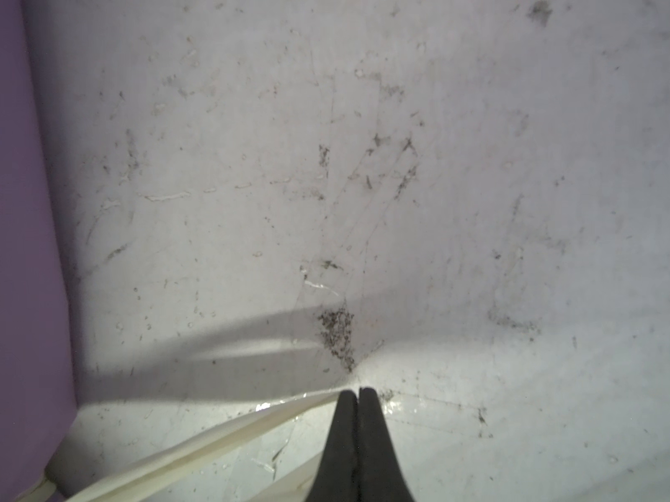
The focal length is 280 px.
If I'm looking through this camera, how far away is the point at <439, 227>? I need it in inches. The camera is 4.4 in from the point at <439, 227>.
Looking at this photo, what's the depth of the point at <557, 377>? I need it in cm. Somewhere near 11.2 cm.
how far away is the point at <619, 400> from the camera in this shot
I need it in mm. It's 110 mm away.
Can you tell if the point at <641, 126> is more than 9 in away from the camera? Nope
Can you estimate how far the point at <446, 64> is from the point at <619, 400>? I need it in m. It comes to 0.146 m.
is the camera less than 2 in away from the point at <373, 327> Nope
